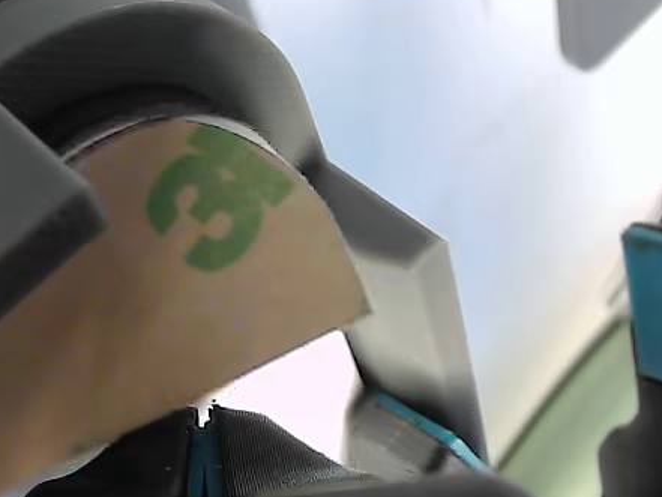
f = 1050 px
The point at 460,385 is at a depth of 15 cm.
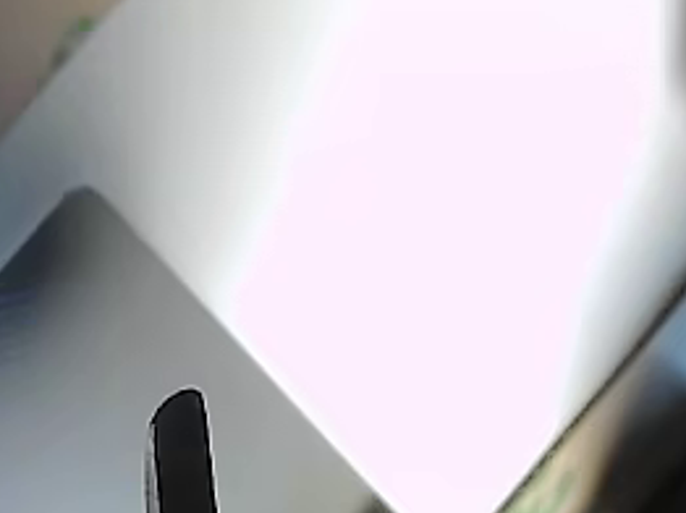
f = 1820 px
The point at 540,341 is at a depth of 19 cm.
